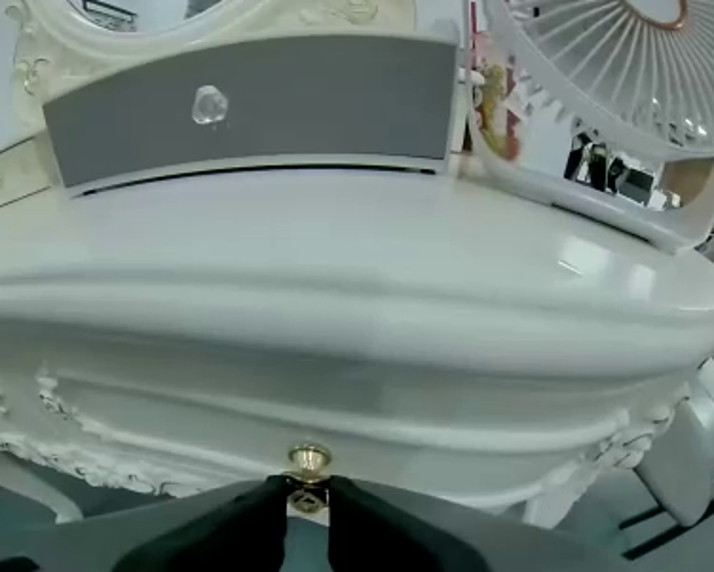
What is the distance between the camera and point (236, 145)? Round it. ~0.14 m
From where this photo was taken, how far away is the grey-fronted box at pixel (244, 107)? Round it. ~0.13 m
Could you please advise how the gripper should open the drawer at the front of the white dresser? Grip the round metal knob firmly and pull it straight out, slowly and smoothly.
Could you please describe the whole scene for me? A white, ornately carved dressing table fills most of the view, with a curved grey panel and the lower part of a framed mirror at the back. A pale fan stands on the right, and part of a chair can be seen at the lower right. The dark jaws of a gripper reach in from the bottom edge.
How far away does point (344, 120) sit from the point where this was shot? Round it. ~0.14 m
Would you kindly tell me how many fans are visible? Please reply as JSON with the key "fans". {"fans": 1}
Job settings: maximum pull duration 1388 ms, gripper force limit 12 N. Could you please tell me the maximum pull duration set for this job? 1388 ms
